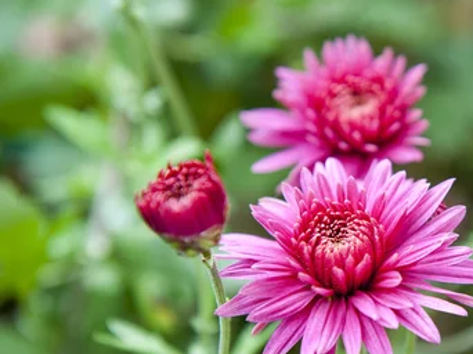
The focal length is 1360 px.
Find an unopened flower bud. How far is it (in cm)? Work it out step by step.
Position in the image: (186, 205)
Edge pixels: (180, 163), (194, 252)
Span in pixels = sqrt((194 - 180)**2 + (252 - 163)**2) = 90 px
Physical span ~ 1.6 cm
Depth = focal length * physical span / span in pixels = 1360 * 1.6 / 90 = 24.2 cm
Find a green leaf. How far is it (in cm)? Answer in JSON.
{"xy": [141, 343], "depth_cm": 28.3}
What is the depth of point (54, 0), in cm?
44.1
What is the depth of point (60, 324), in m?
0.381
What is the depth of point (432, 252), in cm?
24.3
